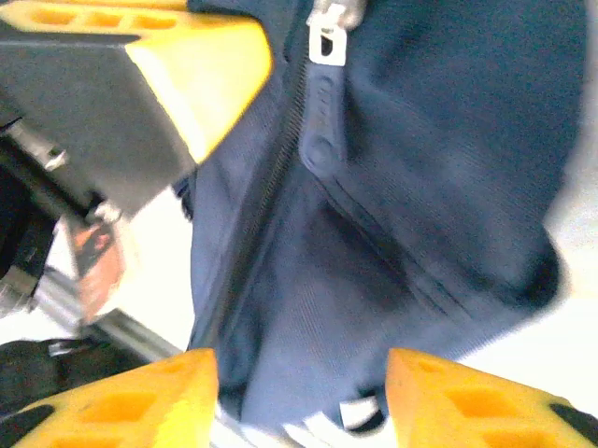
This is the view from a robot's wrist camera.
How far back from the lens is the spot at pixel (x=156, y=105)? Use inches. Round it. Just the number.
4
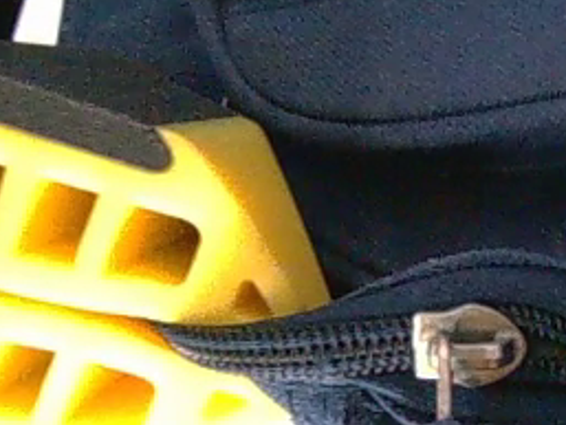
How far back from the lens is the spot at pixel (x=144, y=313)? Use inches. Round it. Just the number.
5
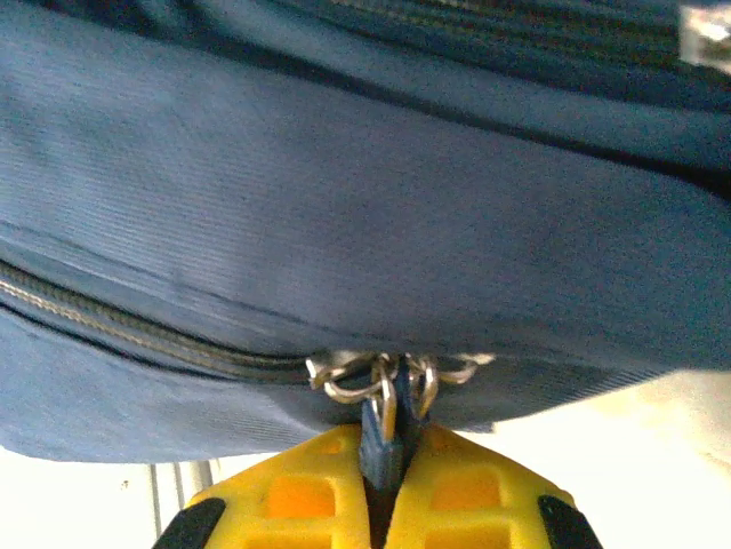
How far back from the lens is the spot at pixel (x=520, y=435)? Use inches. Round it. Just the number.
8
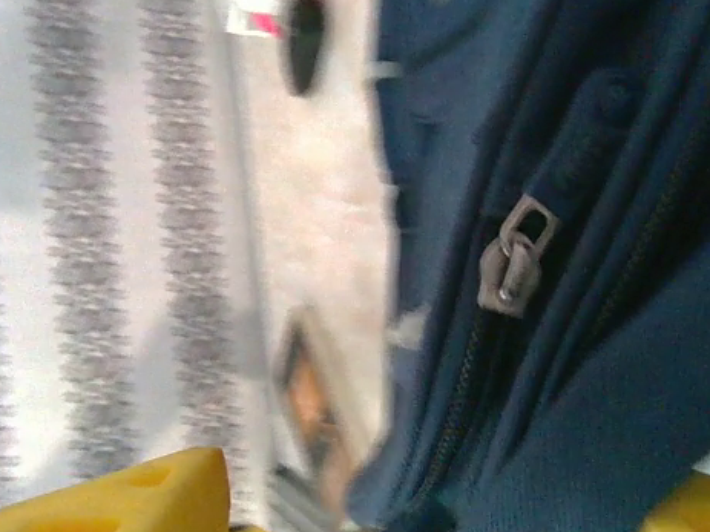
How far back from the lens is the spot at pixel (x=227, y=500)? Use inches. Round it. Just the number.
4
